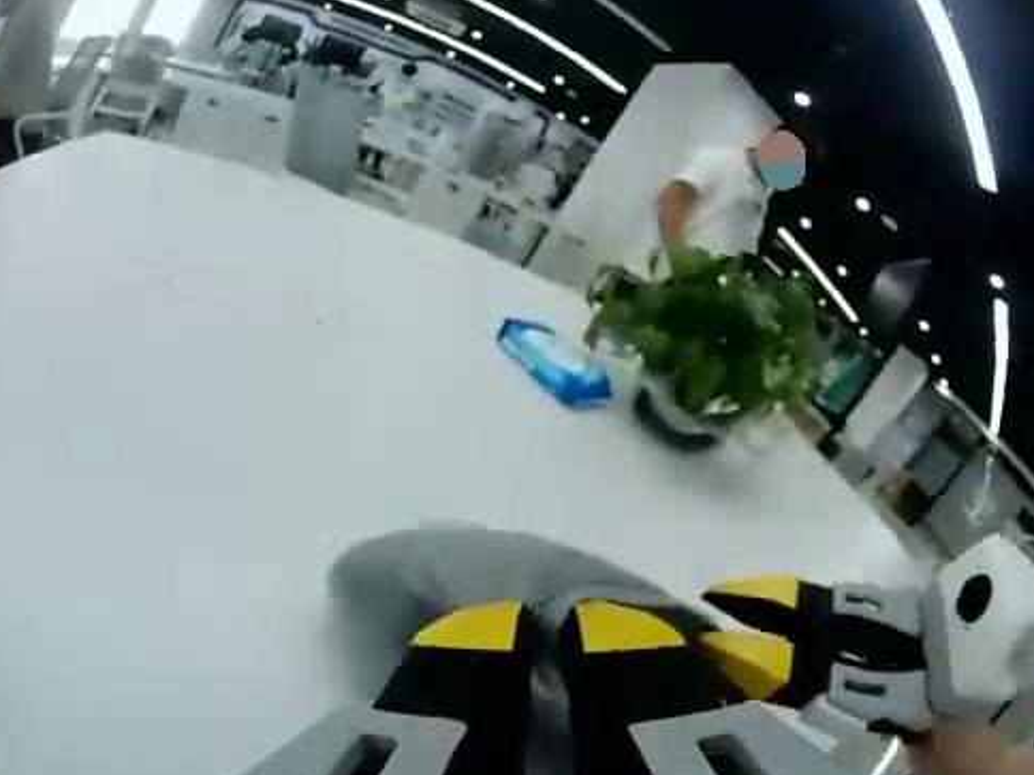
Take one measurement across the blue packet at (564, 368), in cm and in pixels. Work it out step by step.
Actual span ≈ 18.6 cm
Edge pixels: (510, 318), (602, 404)
Span in the image = √((602 - 510)² + (404 - 318)²) = 126 px
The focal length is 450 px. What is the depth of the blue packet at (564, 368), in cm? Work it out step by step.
Depth = focal length · actual span / span in the image = 450 · 18.6 / 126 = 66.4 cm
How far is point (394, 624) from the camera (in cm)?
22.5
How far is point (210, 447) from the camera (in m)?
0.251
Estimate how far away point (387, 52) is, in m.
3.914
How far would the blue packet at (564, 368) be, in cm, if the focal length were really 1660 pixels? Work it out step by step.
Depth = focal length · actual span / span in the image = 1660 · 18.6 / 126 = 245.0 cm
